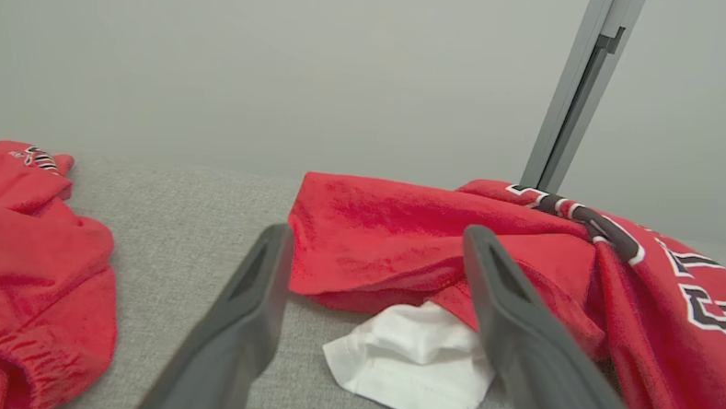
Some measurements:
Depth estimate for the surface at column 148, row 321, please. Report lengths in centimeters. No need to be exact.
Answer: approx. 23 centimeters
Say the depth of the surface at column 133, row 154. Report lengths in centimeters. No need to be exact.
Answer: approx. 69 centimeters
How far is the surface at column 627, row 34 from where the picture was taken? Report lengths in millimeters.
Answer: approx. 566 millimeters
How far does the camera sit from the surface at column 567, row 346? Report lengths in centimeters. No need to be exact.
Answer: approx. 7 centimeters
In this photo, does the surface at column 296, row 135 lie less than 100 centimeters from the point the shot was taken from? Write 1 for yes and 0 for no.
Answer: 1
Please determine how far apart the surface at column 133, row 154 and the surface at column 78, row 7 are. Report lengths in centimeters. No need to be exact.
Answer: approx. 20 centimeters
